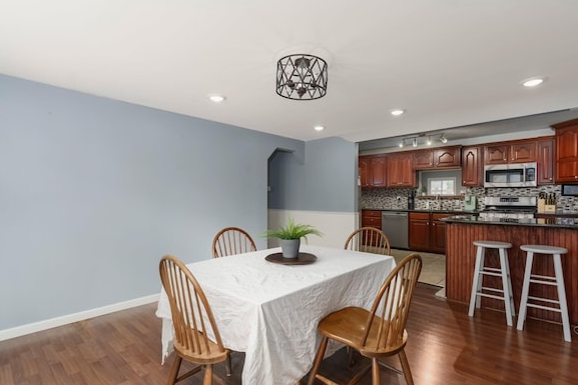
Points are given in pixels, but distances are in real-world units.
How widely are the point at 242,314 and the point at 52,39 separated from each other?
209 cm

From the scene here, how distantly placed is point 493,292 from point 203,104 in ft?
12.2

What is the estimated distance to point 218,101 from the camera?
310 centimetres

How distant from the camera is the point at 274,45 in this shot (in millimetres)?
1952

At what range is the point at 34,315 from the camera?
258 centimetres

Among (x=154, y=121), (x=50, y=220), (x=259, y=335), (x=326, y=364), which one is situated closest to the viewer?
(x=259, y=335)

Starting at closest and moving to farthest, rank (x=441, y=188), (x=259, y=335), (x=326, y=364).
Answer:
(x=259, y=335) → (x=326, y=364) → (x=441, y=188)

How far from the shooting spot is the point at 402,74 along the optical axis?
7.84 feet

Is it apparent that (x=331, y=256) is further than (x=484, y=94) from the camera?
No

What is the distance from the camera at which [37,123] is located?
2626 mm

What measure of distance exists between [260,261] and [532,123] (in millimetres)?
4769

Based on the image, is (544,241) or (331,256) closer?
(331,256)

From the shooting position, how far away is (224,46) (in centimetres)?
198

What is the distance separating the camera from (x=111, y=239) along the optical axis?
3.01m

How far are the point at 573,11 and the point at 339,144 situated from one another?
330 cm

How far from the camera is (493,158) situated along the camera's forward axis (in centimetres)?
523

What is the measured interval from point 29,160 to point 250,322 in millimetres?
2545

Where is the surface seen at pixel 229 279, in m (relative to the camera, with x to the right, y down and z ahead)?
(-0.34, 0.51, 1.70)

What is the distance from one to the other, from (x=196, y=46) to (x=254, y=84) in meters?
0.72

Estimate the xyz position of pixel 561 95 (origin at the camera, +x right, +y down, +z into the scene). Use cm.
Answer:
(265, -94, 283)

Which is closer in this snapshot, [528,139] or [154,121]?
[154,121]

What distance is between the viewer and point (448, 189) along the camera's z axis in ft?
19.8

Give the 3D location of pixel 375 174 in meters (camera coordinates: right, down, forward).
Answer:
(1.99, -0.41, 6.72)
